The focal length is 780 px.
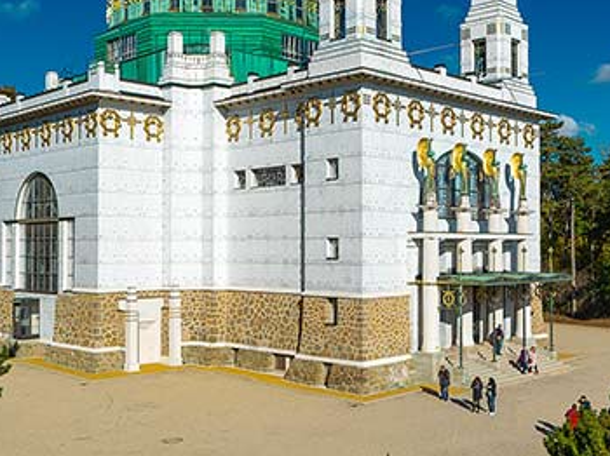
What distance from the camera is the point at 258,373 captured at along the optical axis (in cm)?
3278

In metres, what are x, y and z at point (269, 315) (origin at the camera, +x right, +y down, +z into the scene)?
(-1.46, 3.65, 32.85)

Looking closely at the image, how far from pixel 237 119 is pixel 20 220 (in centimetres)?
1224

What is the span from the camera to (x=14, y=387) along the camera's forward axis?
30.2 m

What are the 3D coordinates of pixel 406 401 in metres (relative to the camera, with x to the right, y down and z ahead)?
(3.60, 6.04, 27.31)

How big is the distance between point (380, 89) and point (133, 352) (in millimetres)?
15066

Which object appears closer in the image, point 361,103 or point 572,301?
point 361,103

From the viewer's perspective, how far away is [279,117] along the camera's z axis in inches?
1287

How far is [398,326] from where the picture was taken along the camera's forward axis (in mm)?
30058

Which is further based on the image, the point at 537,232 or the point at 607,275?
the point at 607,275

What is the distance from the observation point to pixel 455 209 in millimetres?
32201

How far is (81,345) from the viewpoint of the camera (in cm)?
3370

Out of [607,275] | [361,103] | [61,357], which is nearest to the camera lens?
[361,103]

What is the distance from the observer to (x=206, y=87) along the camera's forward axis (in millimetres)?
35269

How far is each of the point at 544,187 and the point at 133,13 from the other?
32.4 metres

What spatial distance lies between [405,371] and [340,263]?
15.9 feet

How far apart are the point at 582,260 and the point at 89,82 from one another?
40.9 metres

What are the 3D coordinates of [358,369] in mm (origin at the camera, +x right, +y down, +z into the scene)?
(1971, 5143, 28464)

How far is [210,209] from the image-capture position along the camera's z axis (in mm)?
35004

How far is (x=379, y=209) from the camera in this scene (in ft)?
96.3

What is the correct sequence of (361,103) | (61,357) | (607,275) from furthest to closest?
(607,275)
(61,357)
(361,103)

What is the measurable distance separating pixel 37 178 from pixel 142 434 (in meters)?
18.5

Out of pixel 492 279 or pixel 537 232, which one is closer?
pixel 492 279
